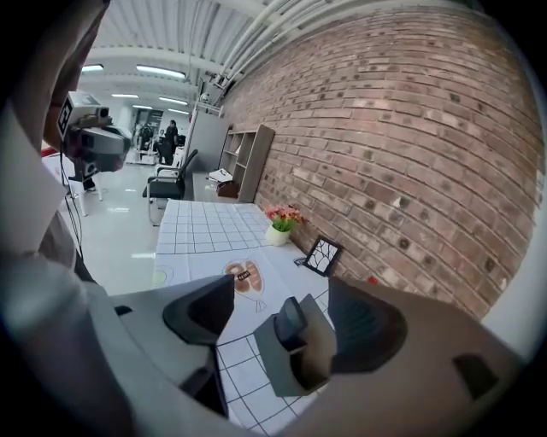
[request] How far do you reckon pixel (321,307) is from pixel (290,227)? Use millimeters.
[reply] Roughly 357mm.
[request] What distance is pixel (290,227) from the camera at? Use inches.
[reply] 23.7in from the camera.
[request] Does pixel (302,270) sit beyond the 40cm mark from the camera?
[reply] Yes.
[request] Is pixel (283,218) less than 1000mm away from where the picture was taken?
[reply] Yes.
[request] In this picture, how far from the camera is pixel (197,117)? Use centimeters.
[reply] 137.3cm or so.
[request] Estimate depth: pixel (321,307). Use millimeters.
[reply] It's 366mm away.
